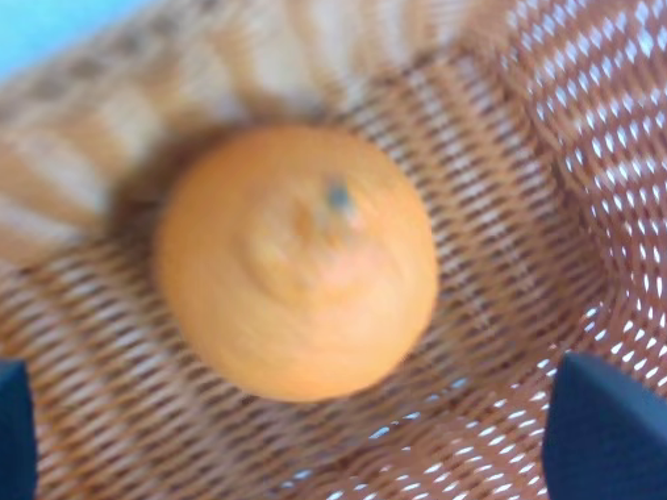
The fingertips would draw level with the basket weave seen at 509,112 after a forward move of 0.171 meters.
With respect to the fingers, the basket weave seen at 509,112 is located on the right.
